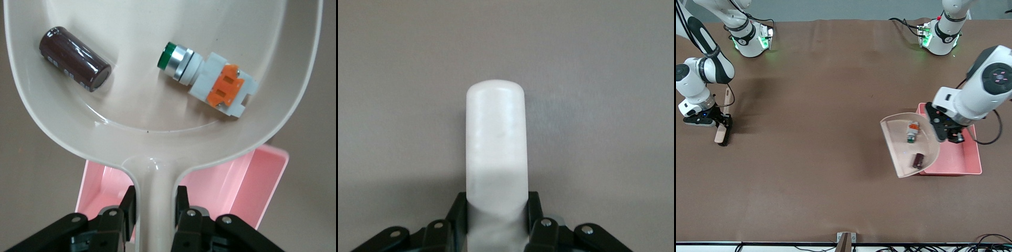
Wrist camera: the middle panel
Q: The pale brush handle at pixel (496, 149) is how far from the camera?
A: Approximately 13.8 centimeters.
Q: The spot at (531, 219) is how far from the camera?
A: Approximately 12.7 centimeters.
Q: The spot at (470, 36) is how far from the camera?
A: Approximately 19.3 centimeters.
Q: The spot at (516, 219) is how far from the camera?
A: Approximately 13.6 centimeters.
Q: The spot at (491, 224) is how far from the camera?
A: Approximately 13.4 centimeters.
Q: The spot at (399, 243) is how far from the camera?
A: Approximately 10.5 centimeters.
